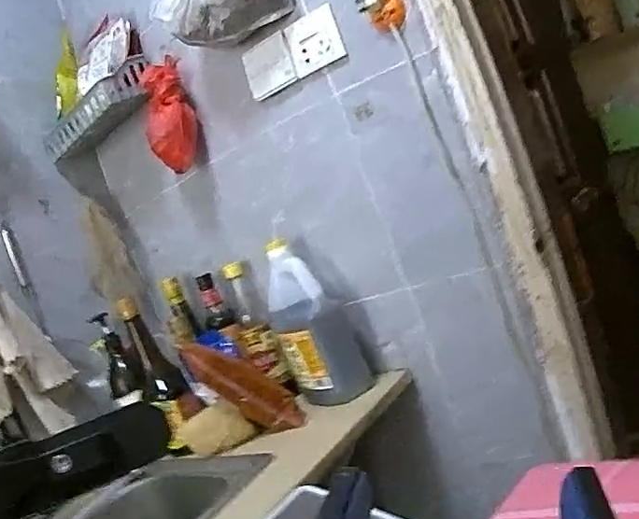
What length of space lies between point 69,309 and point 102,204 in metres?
0.23

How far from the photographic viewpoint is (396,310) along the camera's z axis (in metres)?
0.84

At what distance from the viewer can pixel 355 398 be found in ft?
2.69

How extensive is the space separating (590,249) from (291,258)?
35.18 inches

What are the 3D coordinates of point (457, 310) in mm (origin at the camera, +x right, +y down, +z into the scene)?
(192, 71, 787)

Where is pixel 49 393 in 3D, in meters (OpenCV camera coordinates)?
(-0.478, 0.207, 0.898)

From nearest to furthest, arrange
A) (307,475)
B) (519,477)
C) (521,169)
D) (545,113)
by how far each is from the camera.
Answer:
(307,475), (521,169), (519,477), (545,113)

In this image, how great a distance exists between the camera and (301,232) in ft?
2.96

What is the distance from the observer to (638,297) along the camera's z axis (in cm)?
138.0

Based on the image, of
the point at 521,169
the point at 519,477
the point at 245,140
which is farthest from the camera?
the point at 245,140

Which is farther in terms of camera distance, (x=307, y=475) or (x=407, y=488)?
(x=407, y=488)

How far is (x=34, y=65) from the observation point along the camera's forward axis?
1.06m

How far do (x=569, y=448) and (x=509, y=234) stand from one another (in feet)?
1.09

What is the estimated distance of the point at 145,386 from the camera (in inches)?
35.93

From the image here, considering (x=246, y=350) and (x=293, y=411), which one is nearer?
(x=293, y=411)

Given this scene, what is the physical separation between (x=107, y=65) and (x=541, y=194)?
0.75 metres

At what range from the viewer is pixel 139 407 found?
0.560 feet

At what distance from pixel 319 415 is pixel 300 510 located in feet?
1.90

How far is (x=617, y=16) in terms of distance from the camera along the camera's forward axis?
1616mm

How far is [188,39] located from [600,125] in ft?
4.28

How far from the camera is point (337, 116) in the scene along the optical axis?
809 millimetres

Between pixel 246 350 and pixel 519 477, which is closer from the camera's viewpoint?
pixel 519 477

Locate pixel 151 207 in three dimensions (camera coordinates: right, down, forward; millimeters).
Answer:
(-330, -106, 1091)
